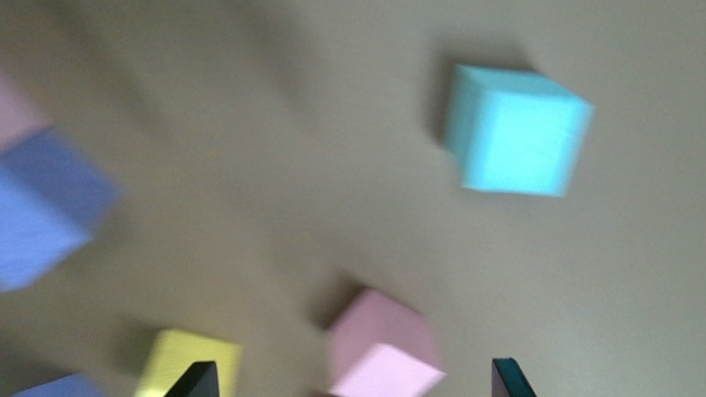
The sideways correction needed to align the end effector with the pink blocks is 0.010 m to the right.
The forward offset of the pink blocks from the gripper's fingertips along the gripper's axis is 0.159 m.
